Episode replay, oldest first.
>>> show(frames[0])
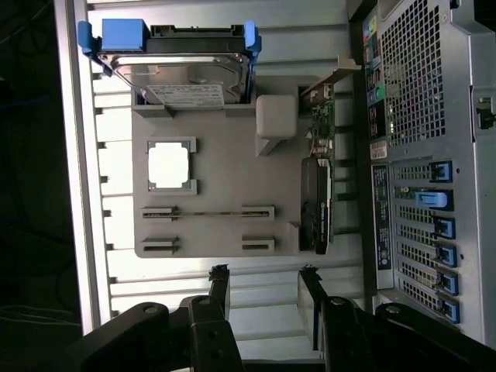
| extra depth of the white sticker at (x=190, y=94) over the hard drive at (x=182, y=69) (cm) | 6.4 |
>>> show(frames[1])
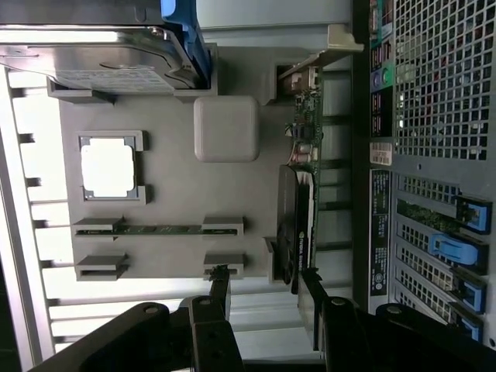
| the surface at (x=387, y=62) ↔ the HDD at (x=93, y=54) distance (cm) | 19.9 |
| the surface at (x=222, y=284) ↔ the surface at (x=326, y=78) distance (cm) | 21.7 |
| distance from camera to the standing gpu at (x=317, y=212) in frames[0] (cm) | 28.0 |
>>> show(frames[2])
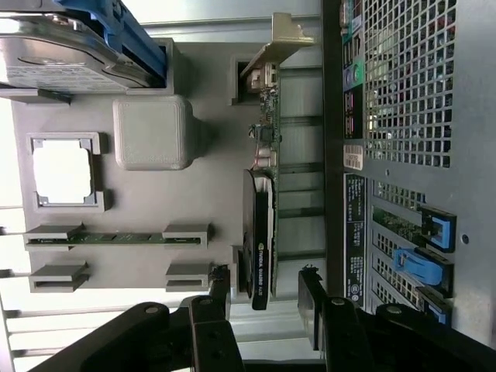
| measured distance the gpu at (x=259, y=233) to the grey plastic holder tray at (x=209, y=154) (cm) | 9.5 |
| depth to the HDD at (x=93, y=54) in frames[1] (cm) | 13.8 |
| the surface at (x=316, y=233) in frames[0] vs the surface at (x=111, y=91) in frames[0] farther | surface at (x=111, y=91) in frames[0] |
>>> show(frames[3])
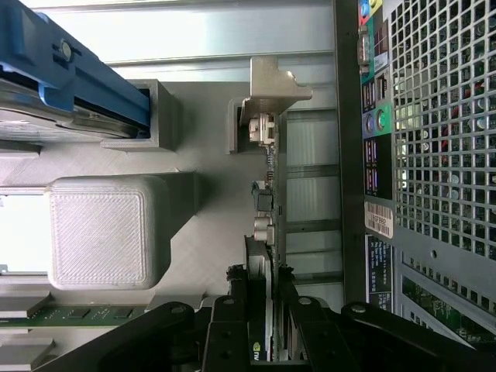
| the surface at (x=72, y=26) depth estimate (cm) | 20.9 |
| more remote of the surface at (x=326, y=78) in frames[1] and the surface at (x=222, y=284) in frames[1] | surface at (x=326, y=78) in frames[1] |
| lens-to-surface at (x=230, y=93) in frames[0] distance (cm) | 28.0 |
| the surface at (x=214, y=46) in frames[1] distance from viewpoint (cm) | 22.4 |
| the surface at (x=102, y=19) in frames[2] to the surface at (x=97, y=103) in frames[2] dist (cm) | 15.6 |
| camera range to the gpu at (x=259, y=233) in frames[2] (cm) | 19.1 |
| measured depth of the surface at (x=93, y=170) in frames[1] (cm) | 25.7 |
